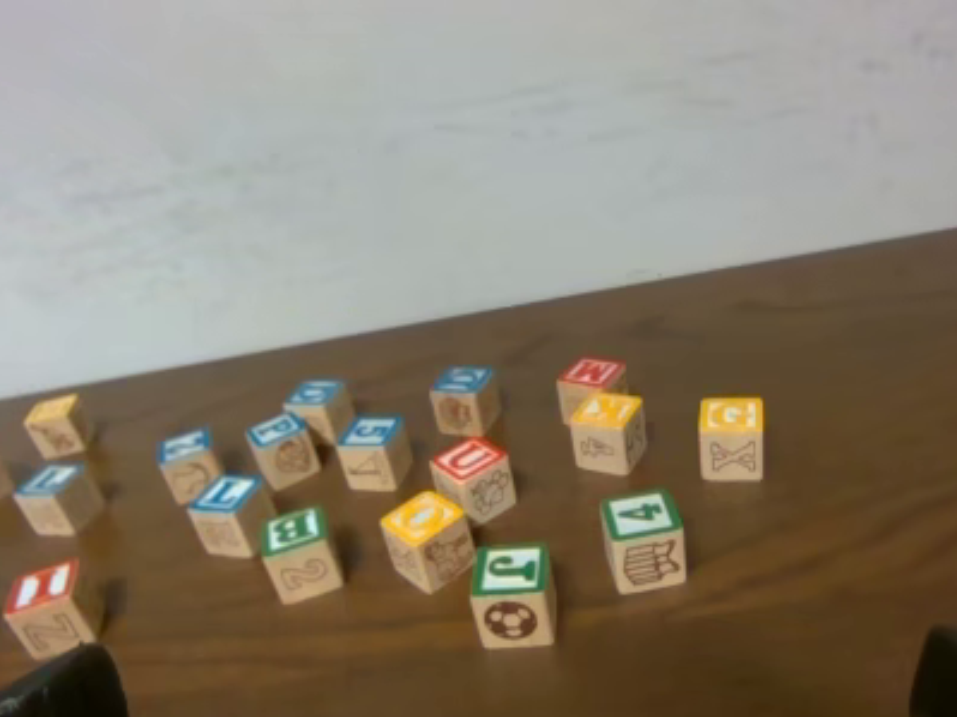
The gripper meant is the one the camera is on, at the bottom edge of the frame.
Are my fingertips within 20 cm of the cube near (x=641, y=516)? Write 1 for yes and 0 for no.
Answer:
0
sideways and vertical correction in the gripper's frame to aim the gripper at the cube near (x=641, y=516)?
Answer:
right by 5.7 cm / down by 10.1 cm
